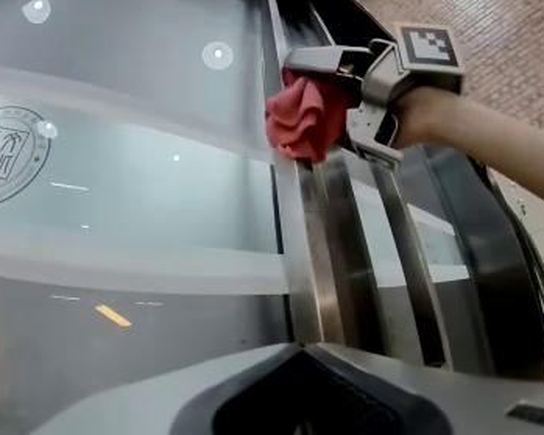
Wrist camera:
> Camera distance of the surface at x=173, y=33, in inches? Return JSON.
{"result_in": 15.3}
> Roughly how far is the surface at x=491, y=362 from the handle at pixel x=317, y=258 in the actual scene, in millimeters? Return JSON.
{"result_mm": 1027}
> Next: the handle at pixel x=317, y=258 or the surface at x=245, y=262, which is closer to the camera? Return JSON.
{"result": "handle at pixel x=317, y=258"}
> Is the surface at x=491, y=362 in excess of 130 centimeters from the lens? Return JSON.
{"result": false}
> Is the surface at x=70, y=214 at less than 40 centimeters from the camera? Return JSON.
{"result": true}
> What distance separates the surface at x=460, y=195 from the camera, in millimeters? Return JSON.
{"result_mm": 880}
